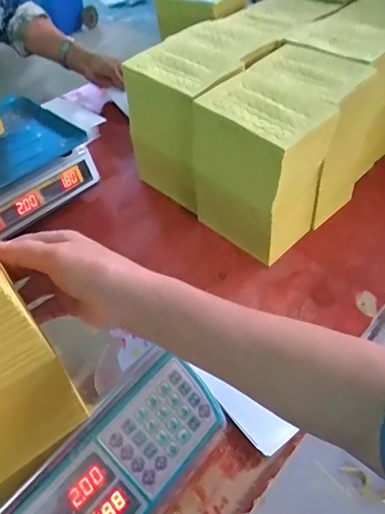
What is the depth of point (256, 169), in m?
0.564
